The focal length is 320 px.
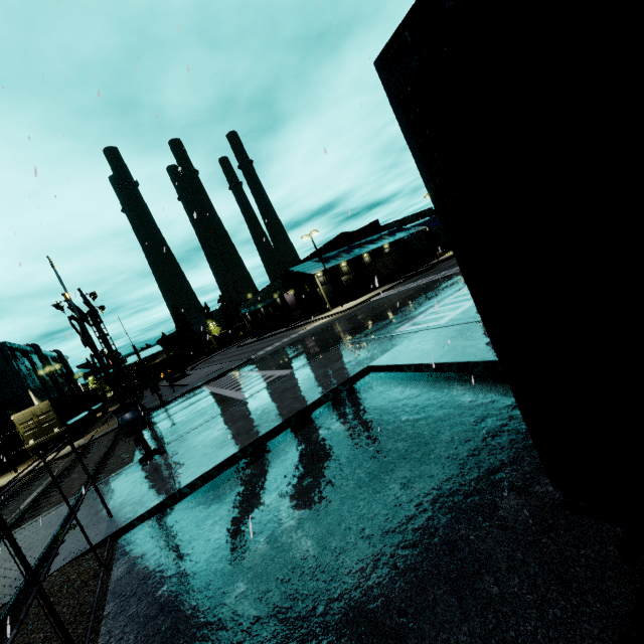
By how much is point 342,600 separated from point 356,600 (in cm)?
17

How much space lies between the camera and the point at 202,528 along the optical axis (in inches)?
215

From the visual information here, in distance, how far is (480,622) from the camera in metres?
2.64

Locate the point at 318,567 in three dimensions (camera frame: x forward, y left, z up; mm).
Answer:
(3908, 43, -2974)

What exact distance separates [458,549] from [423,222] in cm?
7274

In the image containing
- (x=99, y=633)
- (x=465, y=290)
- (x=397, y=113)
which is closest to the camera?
(x=397, y=113)

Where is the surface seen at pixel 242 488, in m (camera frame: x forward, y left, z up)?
(6.58, 1.64, -3.40)

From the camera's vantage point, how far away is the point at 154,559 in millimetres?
5047

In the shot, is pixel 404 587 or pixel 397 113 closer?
pixel 397 113

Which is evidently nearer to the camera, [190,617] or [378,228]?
[190,617]

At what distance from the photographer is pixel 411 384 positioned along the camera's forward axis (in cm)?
805

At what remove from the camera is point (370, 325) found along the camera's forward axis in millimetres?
18516

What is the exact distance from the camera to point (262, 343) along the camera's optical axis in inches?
1831

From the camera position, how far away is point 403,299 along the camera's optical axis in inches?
925

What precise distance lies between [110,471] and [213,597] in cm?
1057

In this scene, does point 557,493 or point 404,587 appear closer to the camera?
point 404,587

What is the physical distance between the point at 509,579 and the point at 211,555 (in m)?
3.82

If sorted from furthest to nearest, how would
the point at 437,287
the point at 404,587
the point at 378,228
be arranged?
the point at 378,228, the point at 437,287, the point at 404,587

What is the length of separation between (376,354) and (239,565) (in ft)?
23.6

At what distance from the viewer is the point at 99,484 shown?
10.3 meters

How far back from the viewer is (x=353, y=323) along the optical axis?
2275 centimetres

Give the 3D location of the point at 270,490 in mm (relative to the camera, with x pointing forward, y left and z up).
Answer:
(6066, 976, -3175)

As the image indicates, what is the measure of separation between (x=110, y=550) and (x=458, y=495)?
6269 millimetres
